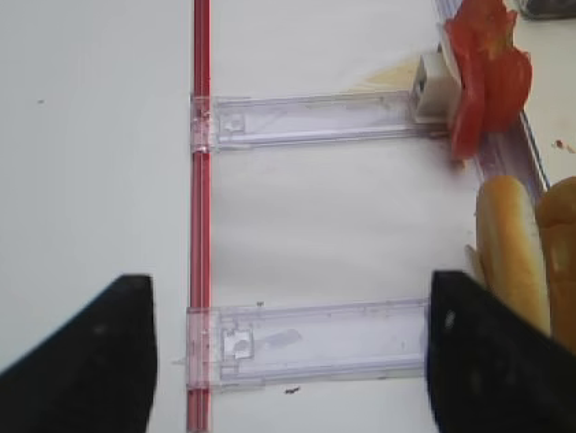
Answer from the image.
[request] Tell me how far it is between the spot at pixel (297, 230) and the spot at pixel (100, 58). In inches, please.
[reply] 7.0
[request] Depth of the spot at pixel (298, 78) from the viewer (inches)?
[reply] 16.4
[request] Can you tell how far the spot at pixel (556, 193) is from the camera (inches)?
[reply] 11.6
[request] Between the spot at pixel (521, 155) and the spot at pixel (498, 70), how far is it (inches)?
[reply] 2.1
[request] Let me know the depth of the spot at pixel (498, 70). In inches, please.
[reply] 13.9
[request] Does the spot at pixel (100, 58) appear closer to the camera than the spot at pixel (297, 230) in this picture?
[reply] nope
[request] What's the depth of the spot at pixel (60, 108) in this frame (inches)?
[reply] 16.1
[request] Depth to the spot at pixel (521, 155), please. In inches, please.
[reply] 14.9
